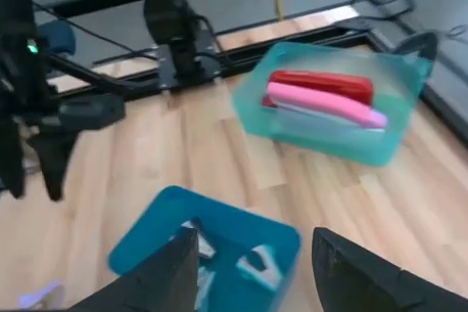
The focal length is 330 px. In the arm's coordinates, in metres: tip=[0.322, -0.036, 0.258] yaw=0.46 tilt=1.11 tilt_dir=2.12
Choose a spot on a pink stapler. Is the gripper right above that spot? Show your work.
Pink stapler: pixel (321, 96)
Spot straight below the gripper: below the picture
Offset right in the picture ≈ 0.091 m
Offset up in the picture ≈ 0.350 m
Picture right, in the arm's axes = (cos(yaw), sin(yaw)) = (cos(0.46), sin(0.46)) = (0.896, 0.444)
Picture up, in the arm's axes = (-sin(yaw), cos(yaw)) = (-0.444, 0.896)
Move = offset right · picture right + offset up · picture up = 0.091 · (0.896, 0.444) + 0.350 · (-0.444, 0.896) = (-0.074, 0.354) m
Target = tip + move = (0.322, -0.036) + (-0.074, 0.354) = (0.248, 0.318) m
Length of the move = √((-0.074)² + 0.354²) = 0.362 m
Lined up (within 0.02 m)? 0.362 ≥ 0.02, so no
